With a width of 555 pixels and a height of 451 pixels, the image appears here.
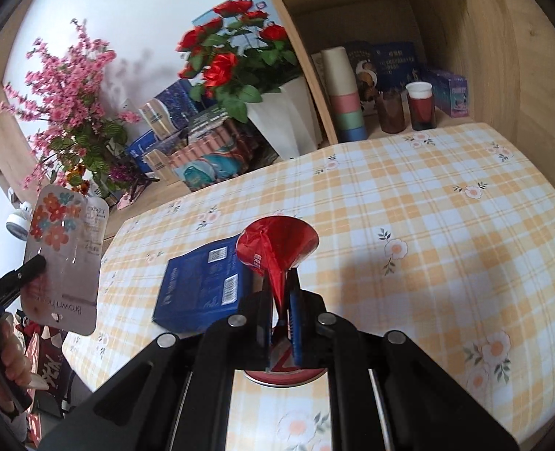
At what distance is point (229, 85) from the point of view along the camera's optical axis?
1.242 feet

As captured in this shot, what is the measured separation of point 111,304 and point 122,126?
2.895 ft

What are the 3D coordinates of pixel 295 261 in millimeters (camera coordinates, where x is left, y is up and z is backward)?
(-9, -18, -112)

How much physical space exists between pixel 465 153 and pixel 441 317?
315mm

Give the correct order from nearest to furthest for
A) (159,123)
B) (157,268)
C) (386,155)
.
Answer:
1. (386,155)
2. (157,268)
3. (159,123)

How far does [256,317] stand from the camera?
8.1 cm

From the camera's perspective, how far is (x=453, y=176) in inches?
10.83

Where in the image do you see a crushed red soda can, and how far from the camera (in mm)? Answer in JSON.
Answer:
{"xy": [277, 243], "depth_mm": 115}

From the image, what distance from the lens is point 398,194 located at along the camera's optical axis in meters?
0.301

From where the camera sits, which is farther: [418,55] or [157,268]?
[418,55]

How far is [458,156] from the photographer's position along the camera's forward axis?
295mm

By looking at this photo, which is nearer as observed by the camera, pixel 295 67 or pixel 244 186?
pixel 295 67

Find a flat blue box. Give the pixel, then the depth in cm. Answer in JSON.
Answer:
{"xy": [203, 283], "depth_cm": 27.9}

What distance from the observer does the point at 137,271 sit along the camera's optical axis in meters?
0.441

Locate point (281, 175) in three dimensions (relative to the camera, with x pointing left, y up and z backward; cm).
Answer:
(-0.9, 10.5, -46.2)

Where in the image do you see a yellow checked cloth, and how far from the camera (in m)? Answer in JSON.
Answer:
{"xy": [425, 214], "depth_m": 0.258}

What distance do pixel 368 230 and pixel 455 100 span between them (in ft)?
1.571

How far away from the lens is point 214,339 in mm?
67

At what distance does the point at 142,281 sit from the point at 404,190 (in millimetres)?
523

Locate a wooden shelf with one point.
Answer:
(495, 66)

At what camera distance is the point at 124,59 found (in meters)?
0.594
